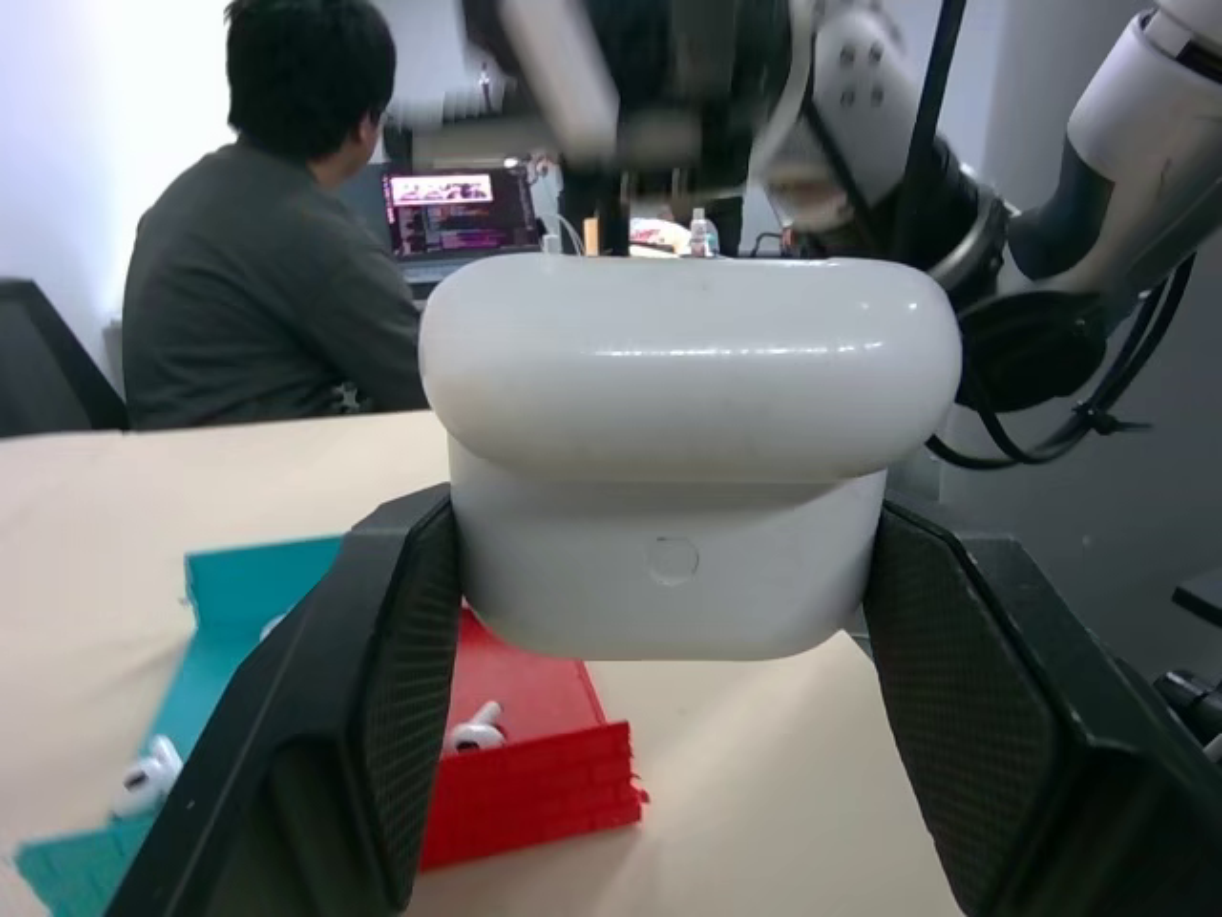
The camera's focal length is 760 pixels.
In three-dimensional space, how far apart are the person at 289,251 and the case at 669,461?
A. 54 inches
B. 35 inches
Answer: B
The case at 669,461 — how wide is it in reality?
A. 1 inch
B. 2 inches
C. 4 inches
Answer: B
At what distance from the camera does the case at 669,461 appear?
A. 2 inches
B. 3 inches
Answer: B
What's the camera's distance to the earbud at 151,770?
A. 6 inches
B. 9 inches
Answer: B
